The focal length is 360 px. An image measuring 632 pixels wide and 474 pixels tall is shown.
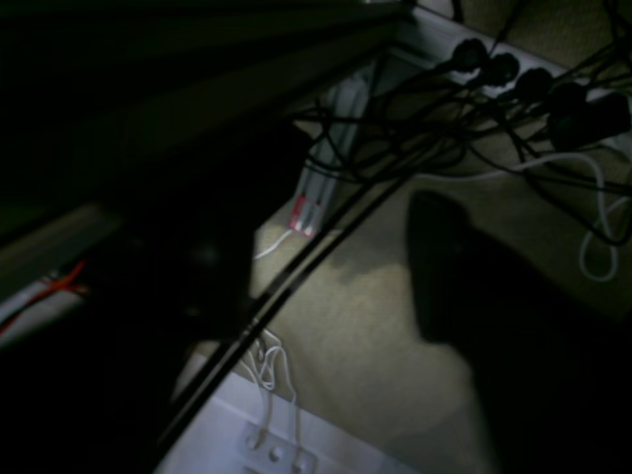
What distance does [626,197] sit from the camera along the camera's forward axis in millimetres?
390

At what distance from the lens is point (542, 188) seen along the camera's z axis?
41.3 centimetres

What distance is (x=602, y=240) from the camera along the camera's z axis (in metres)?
0.417

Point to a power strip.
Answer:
(526, 63)

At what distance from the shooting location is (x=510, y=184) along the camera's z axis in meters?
0.421
